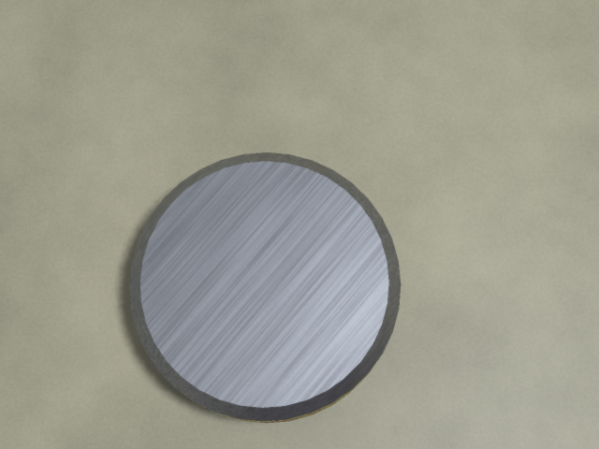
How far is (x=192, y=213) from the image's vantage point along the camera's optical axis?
33.3 centimetres

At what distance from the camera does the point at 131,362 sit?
35.9cm

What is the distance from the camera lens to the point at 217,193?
335mm

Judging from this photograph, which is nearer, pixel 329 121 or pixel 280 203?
pixel 280 203

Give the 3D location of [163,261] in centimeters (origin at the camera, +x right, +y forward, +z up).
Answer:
(-4.2, 33.1, -1.1)

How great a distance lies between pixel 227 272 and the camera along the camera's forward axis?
33.0 centimetres

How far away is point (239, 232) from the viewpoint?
332 millimetres

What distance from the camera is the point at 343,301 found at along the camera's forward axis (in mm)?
327

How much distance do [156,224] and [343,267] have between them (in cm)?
6.0

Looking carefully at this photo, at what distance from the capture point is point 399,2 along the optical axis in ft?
1.26

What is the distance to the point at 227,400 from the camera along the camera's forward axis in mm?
322

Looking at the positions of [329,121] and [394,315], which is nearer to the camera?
[394,315]

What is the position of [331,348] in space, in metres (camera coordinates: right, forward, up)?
(0.010, 0.325, -0.038)

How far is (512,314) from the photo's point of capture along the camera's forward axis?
0.36m

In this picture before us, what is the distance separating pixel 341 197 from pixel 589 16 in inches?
4.83

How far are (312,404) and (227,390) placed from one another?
0.085 ft

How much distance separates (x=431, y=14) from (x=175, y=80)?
0.10 metres

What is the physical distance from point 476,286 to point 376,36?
0.316 ft

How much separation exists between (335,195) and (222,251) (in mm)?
40

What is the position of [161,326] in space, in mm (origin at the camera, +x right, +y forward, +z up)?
(-42, 326, -31)
